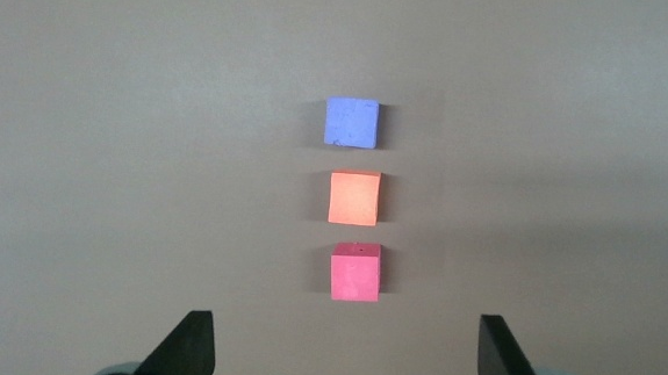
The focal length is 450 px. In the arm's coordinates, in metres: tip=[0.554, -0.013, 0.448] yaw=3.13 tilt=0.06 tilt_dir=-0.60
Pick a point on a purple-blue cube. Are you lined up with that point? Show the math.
Purple-blue cube: at (351, 122)
Going straight down, the gripper lands at: (385, 197)
Offset right in the image ≈ -0.037 m
Offset up in the image ≈ 0.100 m
Image right, in the arm's axes = (cos(yaw), sin(yaw)) = (cos(3.13), sin(3.13)) = (-1.000, 0.012)
Image up, in the arm's axes = (-sin(yaw), cos(yaw)) = (-0.012, -1.000)
Move = offset right × image right + offset up × image up = -0.037 × (-1.000, 0.012) + 0.100 × (-0.012, -1.000) = (0.036, -0.100) m
Target = tip + move = (0.554, -0.013) + (0.036, -0.100) = (0.590, -0.113) m
Length of the move = √(0.036² + (-0.100)²) = 0.106 m
Lined up (within 0.02 m)? 0.106 ≥ 0.02, so no
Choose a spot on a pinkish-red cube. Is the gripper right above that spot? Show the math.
Pinkish-red cube: at (357, 273)
Going straight down, the gripper lands at: (385, 197)
Offset right in the image ≈ -0.036 m
Offset up in the image ≈ -0.090 m
Image right, in the arm's axes = (cos(yaw), sin(yaw)) = (cos(3.13), sin(3.13)) = (-1.000, 0.012)
Image up, in the arm's axes = (-sin(yaw), cos(yaw)) = (-0.012, -1.000)
Move = offset right × image right + offset up × image up = -0.036 × (-1.000, 0.012) + (-0.090) × (-0.012, -1.000) = (0.037, 0.090) m
Target = tip + move = (0.554, -0.013) + (0.037, 0.090) = (0.591, 0.077) m
Length of the move = √(0.037² + 0.090²) = 0.097 m
Lined up (within 0.02 m)? 0.097 ≥ 0.02, so no
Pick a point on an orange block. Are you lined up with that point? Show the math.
Orange block: at (354, 197)
Going straight down, the gripper lands at: (385, 197)
Offset right in the image ≈ -0.036 m
Offset up in the image ≈ 0.006 m
Image right, in the arm's axes = (cos(yaw), sin(yaw)) = (cos(3.13), sin(3.13)) = (-1.000, 0.012)
Image up, in the arm's axes = (-sin(yaw), cos(yaw)) = (-0.012, -1.000)
Move = offset right × image right + offset up × image up = -0.036 × (-1.000, 0.012) + 0.006 × (-0.012, -1.000) = (0.036, -0.006) m
Target = tip + move = (0.554, -0.013) + (0.036, -0.006) = (0.590, -0.019) m
Length of the move = √(0.036² + (-0.006)²) = 0.036 m
Lined up (within 0.02 m)? 0.036 ≥ 0.02, so no
